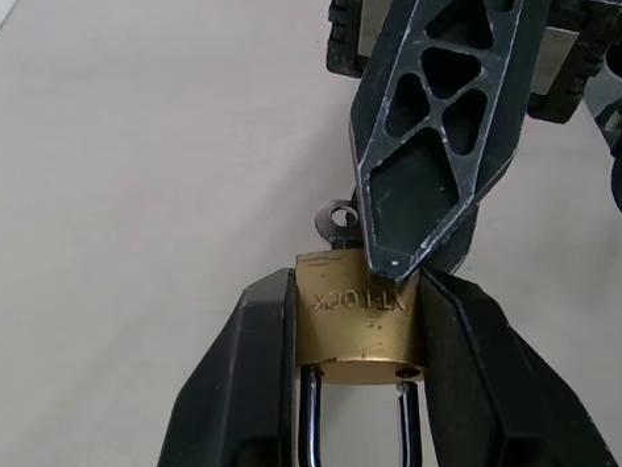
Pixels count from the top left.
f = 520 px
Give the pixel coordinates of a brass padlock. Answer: 355,325
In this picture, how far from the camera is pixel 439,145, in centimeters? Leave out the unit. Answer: 8.4
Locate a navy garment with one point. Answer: Not in the image
